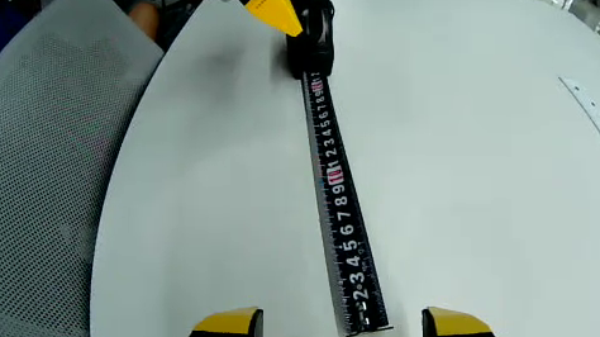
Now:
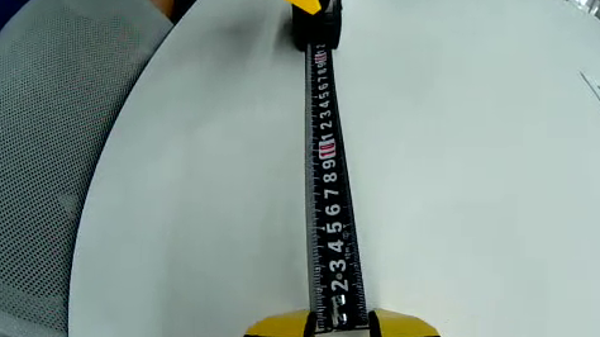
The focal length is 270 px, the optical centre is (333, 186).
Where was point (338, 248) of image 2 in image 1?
[356, 263]
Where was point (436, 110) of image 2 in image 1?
[426, 128]
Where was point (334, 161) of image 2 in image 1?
[343, 186]
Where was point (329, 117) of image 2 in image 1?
[333, 144]
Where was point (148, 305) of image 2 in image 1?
[176, 332]
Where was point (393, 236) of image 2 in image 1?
[398, 247]
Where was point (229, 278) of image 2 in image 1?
[254, 299]
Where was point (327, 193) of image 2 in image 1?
[340, 215]
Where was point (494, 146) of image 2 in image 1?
[481, 157]
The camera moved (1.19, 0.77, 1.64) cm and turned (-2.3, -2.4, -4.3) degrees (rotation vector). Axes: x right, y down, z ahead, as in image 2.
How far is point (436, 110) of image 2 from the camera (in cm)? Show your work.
Same point in image 1: (426, 128)
Lens distortion: too large to triangulate
Depth by eye ≈ 19.0 cm
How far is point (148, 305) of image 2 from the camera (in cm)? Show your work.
Same point in image 1: (176, 332)
Lens distortion: too large to triangulate
Depth by eye ≈ 12.9 cm
